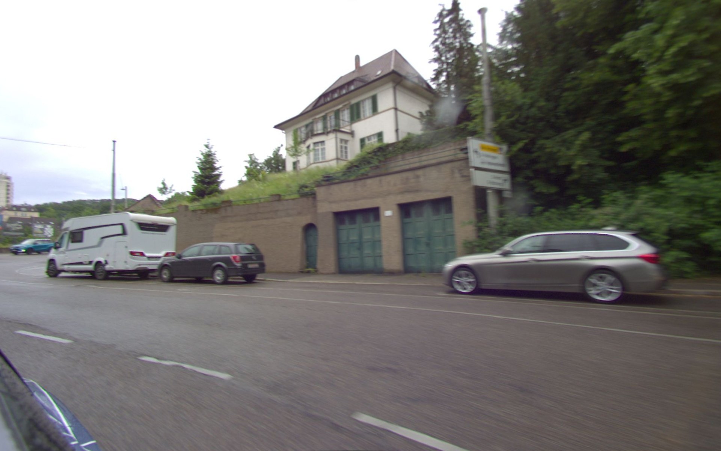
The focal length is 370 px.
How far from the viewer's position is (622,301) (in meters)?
7.04

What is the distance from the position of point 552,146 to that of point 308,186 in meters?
11.1

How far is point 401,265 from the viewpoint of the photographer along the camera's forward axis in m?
15.0

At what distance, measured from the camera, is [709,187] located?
8898 mm

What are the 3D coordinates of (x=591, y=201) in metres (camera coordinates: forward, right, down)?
(13.46, 8.51, -0.79)

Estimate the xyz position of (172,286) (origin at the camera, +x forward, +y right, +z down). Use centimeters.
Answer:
(1242, -605, 202)

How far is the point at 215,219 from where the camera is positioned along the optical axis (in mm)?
19883

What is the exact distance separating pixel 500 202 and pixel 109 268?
15456 mm

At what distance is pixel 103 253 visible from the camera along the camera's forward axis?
15567 millimetres

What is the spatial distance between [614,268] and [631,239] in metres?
0.64

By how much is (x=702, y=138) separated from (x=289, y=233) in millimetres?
15124

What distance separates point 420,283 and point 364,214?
5595mm

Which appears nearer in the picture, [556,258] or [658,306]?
[658,306]

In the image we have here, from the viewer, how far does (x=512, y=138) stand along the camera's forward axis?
13.5 meters

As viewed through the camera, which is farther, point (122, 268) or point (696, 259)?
point (122, 268)

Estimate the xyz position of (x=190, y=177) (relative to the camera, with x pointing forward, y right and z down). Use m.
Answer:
(27.00, -11.82, -3.25)

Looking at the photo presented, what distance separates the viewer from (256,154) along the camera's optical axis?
31.2m

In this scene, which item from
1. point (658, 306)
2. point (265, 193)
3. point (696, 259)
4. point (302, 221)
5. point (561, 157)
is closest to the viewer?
point (658, 306)

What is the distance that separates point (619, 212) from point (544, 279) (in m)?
4.39

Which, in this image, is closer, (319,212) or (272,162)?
(319,212)

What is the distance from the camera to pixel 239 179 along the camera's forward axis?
2978 centimetres

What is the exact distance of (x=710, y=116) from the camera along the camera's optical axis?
11513 mm

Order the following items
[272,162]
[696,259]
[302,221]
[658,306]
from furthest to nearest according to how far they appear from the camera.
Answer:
1. [272,162]
2. [302,221]
3. [696,259]
4. [658,306]
